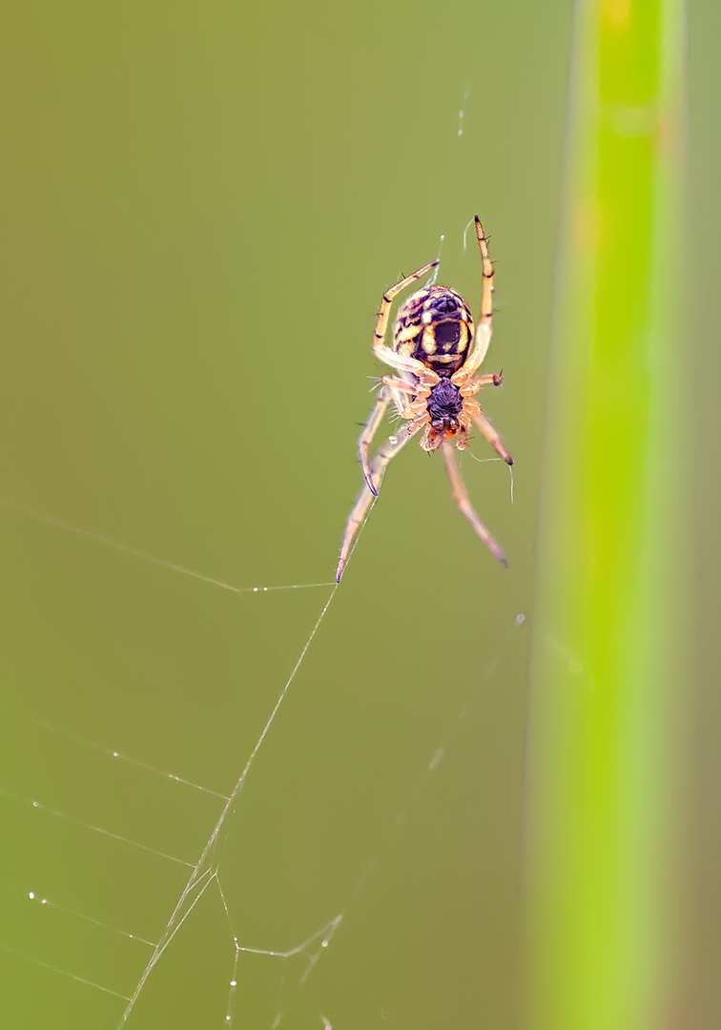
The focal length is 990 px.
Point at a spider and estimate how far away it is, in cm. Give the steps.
Pixel: (428, 388)
Endpoints: (339, 580), (475, 218)
Span in pixels = sqrt((475 - 339)^2 + (580 - 218)^2) = 387 px
Real span: about 1.9 cm
Distance = focal length * real span / span in pixels = 990 * 1.9 / 387 = 4.9 cm
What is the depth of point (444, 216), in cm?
5.0
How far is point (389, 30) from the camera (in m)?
0.049
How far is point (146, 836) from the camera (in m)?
0.048
